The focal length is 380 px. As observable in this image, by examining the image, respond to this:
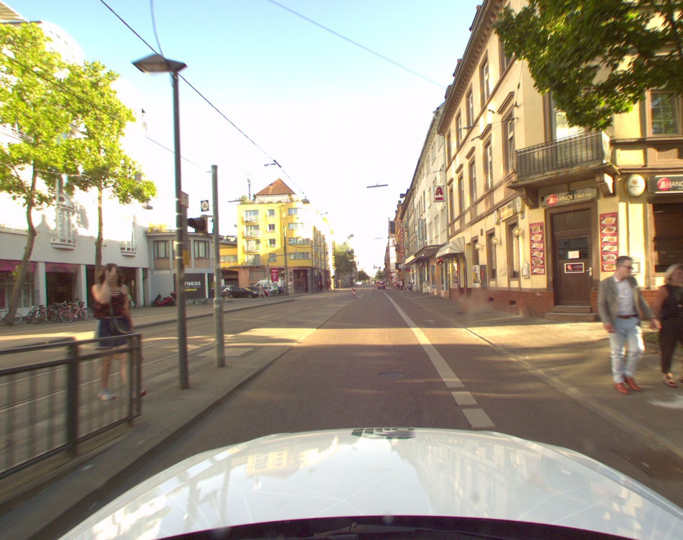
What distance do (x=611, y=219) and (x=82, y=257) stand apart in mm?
31758

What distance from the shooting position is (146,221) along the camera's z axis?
36.8 metres

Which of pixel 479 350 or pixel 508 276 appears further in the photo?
pixel 508 276

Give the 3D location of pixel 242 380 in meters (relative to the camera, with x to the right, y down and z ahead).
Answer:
(-1.50, 1.70, 6.11)

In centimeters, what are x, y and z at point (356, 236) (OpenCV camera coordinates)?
(153, -288, 3446)

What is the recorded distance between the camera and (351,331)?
1156 centimetres

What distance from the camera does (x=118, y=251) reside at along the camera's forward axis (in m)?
32.7

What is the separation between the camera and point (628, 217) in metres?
10.1

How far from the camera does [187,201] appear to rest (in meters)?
5.72

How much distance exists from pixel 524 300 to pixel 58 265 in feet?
93.4

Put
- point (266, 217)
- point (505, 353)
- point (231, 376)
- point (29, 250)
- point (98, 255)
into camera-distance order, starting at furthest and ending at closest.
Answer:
1. point (266, 217)
2. point (98, 255)
3. point (29, 250)
4. point (505, 353)
5. point (231, 376)

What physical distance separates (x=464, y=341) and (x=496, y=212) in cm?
790

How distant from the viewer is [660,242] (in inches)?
399

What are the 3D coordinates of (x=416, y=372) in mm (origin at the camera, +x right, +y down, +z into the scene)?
(1289, 1705, 6345)

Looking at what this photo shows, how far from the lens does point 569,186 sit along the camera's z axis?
1113cm

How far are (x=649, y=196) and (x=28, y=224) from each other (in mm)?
25746

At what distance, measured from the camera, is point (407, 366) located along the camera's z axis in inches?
266

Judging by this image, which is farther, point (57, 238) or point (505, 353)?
point (57, 238)

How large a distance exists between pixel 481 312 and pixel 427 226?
76.4 feet

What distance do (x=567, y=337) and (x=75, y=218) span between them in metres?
31.2

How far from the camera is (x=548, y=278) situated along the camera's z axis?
456 inches

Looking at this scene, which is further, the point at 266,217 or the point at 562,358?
the point at 266,217

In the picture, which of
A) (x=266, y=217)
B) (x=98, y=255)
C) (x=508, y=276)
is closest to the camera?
(x=508, y=276)
